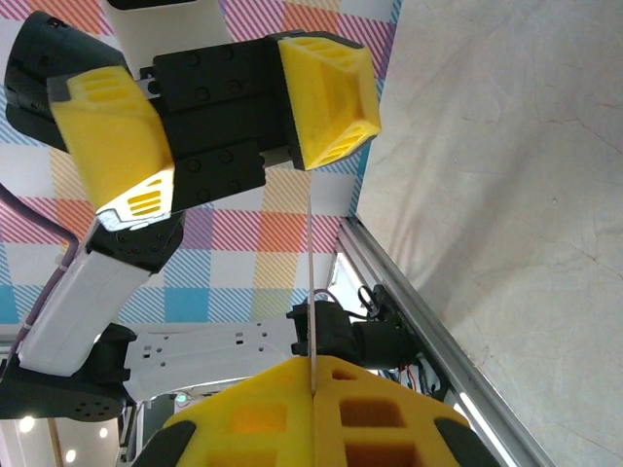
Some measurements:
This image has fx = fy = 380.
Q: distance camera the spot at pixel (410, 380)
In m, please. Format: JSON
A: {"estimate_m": 0.473}
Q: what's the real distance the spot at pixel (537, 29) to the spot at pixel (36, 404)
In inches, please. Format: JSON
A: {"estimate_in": 22.7}
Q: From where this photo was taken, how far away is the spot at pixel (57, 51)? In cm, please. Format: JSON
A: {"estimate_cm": 20.8}
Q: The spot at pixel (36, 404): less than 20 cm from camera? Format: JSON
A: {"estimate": false}
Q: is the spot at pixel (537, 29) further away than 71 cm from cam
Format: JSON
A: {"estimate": false}
